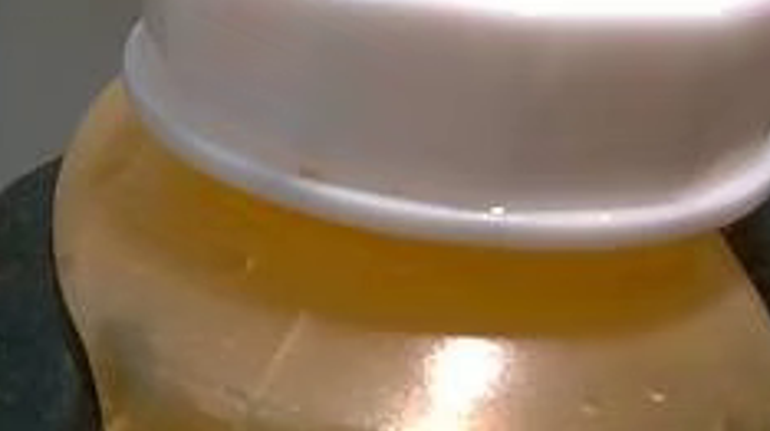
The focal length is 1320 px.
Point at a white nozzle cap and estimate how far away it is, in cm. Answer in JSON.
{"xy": [472, 27], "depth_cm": 5.6}
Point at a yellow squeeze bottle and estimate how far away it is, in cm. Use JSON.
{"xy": [442, 373], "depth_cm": 5.8}
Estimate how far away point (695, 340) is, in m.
0.062
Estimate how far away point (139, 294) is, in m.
0.064
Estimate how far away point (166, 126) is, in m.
0.064
